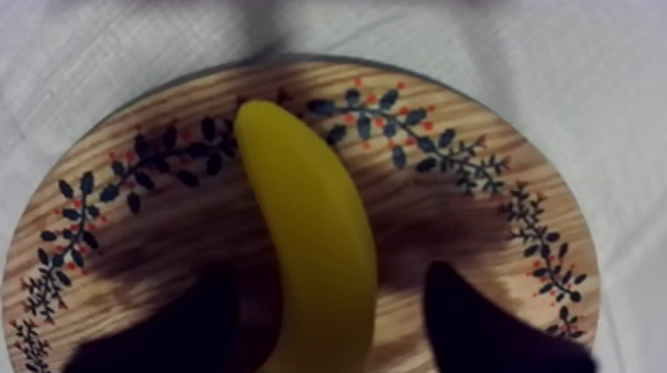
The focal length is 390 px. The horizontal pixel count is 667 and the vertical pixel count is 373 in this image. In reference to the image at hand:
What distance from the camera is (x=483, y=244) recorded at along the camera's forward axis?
14.4 centimetres

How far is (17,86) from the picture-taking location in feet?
0.36

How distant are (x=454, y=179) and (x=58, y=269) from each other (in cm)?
15.5

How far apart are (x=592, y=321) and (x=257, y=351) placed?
16.5 cm

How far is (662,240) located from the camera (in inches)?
6.73

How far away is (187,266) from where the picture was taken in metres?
0.14

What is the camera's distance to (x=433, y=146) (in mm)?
129

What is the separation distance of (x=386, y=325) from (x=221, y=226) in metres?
0.08

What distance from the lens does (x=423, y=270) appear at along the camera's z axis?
147 mm

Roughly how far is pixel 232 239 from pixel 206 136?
0.04 metres

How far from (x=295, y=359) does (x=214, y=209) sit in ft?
0.19

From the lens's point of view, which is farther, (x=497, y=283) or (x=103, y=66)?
(x=497, y=283)

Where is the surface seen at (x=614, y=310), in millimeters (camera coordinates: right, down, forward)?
(164, 73, 178)

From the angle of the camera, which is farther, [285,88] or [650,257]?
[650,257]

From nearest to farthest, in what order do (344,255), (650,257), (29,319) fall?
1. (344,255)
2. (29,319)
3. (650,257)

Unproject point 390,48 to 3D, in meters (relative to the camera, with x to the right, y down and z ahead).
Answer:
(0.019, -0.047, 0.127)

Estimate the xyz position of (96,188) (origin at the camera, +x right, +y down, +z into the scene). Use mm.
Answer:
(-83, 1, 118)

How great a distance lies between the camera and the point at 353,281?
0.349 ft

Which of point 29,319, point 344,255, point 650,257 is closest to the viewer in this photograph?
point 344,255

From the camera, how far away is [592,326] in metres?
0.16

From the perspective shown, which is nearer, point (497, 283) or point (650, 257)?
point (497, 283)

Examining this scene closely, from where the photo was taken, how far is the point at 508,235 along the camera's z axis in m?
0.14

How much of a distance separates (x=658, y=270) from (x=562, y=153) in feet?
0.42
